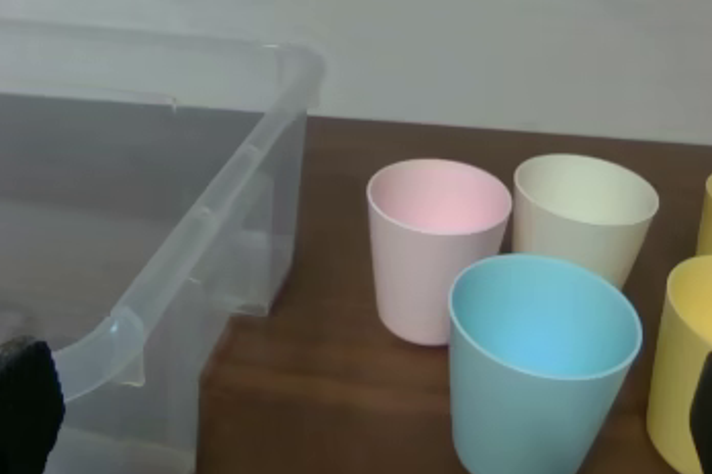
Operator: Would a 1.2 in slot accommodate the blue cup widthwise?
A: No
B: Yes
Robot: A
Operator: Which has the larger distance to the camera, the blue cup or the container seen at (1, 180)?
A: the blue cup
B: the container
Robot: B
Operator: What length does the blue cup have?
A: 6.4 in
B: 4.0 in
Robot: B
